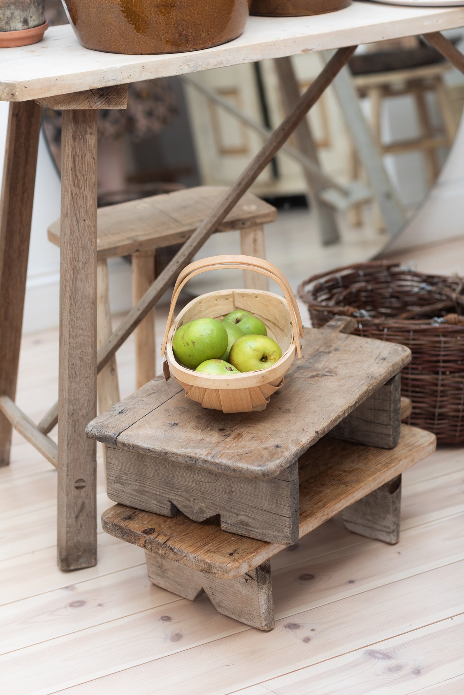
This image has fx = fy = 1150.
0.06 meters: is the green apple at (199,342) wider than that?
yes
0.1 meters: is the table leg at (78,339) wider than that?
no
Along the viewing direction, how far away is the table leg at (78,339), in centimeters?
It's 177.1 centimeters away.
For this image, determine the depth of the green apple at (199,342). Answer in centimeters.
It's 164.0 centimeters away.
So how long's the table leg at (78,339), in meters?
0.706 meters.
